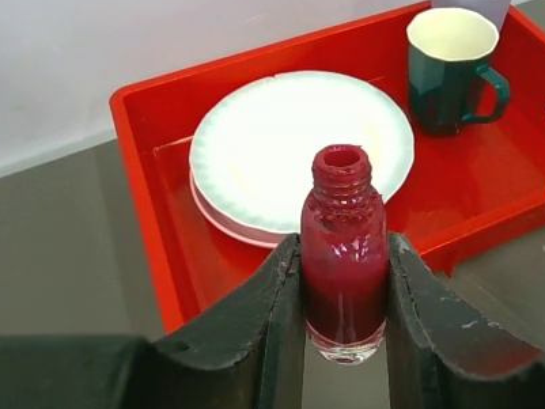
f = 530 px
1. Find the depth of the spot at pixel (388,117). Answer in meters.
approximately 0.508 meters
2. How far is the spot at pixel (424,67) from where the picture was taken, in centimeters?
approximately 47.2 centimeters
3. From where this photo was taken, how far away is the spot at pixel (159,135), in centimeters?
approximately 58.0 centimeters
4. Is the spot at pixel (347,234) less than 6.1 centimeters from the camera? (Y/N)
N
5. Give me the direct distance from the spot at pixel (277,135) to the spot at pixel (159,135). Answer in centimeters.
approximately 13.3 centimeters
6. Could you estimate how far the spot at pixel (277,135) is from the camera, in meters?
approximately 0.534 meters
